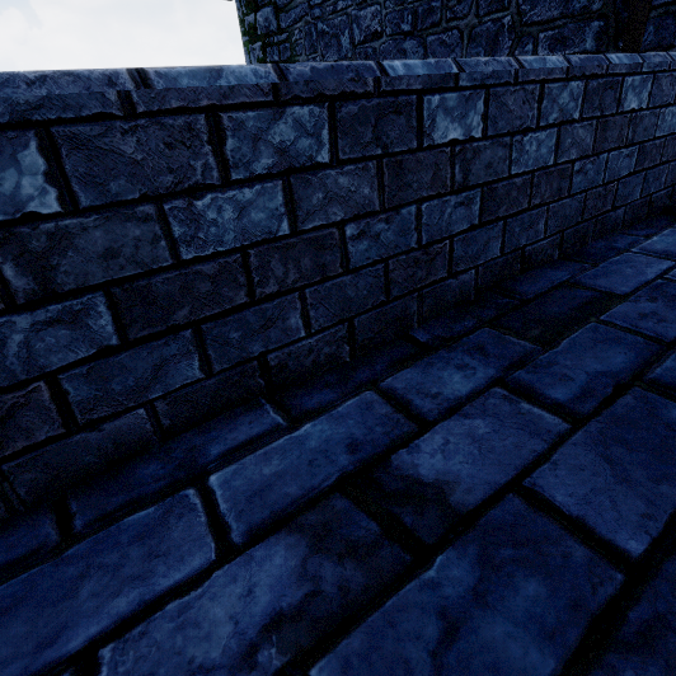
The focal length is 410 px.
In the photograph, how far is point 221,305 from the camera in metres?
1.25

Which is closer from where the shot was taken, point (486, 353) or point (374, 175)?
point (374, 175)

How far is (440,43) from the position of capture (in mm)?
4552

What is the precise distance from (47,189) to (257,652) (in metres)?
1.06

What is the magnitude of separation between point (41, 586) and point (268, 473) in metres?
0.54

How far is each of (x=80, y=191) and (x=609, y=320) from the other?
188cm

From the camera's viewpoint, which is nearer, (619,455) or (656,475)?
(656,475)

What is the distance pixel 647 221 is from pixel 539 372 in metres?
2.28

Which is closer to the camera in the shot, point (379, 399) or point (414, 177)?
point (379, 399)

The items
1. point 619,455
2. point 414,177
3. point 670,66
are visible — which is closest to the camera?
point 619,455

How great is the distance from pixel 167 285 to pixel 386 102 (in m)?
0.92

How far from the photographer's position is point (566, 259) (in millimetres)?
2301

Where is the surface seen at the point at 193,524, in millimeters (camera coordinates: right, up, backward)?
(-359, -463, -1050)

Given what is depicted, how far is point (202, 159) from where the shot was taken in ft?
3.49

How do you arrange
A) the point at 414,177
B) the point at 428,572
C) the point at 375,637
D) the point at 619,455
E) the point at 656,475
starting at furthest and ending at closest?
1. the point at 414,177
2. the point at 619,455
3. the point at 656,475
4. the point at 428,572
5. the point at 375,637

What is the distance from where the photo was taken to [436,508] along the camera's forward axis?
103 cm

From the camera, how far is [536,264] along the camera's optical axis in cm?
222

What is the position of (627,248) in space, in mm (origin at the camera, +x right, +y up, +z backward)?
(1726, 538, -2372)

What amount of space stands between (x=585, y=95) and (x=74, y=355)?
7.96ft

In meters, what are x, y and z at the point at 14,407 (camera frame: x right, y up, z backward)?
(-0.80, -0.17, -1.03)

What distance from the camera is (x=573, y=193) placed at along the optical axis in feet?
7.15

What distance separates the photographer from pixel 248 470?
1163 millimetres

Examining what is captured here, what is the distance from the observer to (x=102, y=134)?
3.03ft
